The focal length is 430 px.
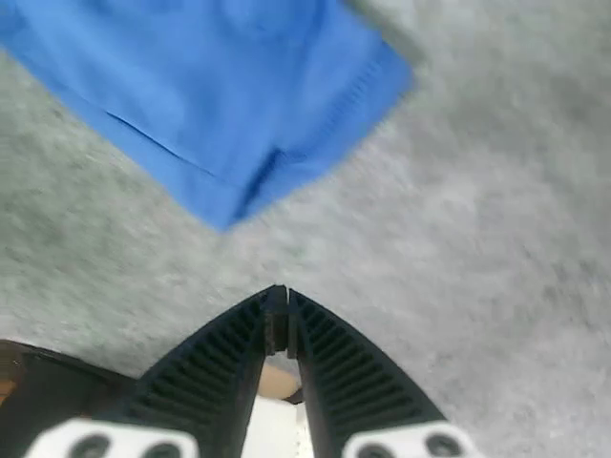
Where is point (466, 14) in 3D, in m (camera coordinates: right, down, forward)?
(0.056, -0.079, 0.158)

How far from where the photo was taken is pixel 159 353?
0.253m

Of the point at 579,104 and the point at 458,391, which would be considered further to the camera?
the point at 458,391

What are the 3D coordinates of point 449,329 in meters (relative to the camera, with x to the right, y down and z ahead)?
(0.073, 0.054, 0.233)

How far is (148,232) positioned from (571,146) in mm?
194

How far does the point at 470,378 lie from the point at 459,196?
0.119 metres

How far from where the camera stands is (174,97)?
7.01 inches

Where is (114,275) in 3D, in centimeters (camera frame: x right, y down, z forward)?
(-10.4, 2.4, 22.5)

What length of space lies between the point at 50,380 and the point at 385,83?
0.254 metres

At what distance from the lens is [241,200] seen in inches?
7.72

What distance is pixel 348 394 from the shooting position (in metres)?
0.090

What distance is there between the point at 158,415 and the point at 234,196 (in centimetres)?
12.5

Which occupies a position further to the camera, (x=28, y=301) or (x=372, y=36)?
(x=28, y=301)

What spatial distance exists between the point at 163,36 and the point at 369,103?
0.276 ft

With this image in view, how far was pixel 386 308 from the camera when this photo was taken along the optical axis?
228 millimetres

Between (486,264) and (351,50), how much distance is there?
12.0cm

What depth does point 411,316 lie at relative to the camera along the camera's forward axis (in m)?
0.230

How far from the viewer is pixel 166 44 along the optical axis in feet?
0.552

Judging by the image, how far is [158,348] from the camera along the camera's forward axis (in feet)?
0.823

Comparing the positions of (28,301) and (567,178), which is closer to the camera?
(567,178)

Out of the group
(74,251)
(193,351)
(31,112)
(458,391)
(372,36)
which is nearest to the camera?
(193,351)

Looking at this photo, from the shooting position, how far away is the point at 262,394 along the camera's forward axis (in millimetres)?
269

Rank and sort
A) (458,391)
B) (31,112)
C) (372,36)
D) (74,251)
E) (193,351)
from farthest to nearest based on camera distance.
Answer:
1. (458,391)
2. (74,251)
3. (31,112)
4. (372,36)
5. (193,351)
